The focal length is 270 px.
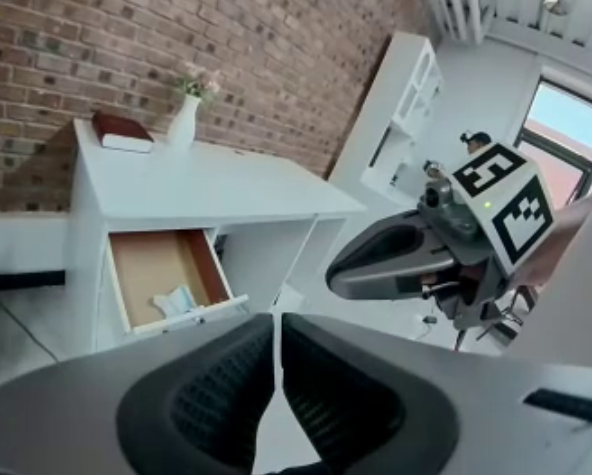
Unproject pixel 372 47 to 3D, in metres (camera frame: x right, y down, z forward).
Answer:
(0.622, -1.451, 1.757)

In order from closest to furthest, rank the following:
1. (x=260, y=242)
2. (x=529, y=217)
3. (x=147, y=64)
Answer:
1. (x=529, y=217)
2. (x=147, y=64)
3. (x=260, y=242)

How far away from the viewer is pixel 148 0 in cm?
67.2

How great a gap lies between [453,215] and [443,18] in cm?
338.0

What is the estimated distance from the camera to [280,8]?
3.463ft

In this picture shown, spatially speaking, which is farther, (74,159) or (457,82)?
(457,82)

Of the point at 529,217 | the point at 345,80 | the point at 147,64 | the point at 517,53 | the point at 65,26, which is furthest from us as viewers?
the point at 517,53

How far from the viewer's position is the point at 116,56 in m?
0.731

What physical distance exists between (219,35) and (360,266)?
121.7cm

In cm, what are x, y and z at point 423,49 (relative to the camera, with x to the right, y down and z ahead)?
(100.1, -138.8, 165.8)

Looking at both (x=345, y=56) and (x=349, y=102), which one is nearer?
(x=345, y=56)

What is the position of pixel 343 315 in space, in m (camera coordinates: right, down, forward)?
(0.339, 0.558, 1.951)

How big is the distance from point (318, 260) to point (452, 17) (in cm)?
284.4

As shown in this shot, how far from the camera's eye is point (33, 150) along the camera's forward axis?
2.350 ft

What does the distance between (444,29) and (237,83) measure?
9.556 feet

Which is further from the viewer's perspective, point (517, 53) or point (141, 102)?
point (517, 53)

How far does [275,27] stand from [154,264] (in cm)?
123.8

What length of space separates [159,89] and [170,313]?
0.869 metres

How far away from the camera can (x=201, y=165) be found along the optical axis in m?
0.960

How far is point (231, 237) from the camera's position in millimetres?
1614

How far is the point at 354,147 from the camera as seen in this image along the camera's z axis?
210.7 cm

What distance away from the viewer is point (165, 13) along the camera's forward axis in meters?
0.743

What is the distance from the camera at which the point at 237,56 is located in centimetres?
108.5
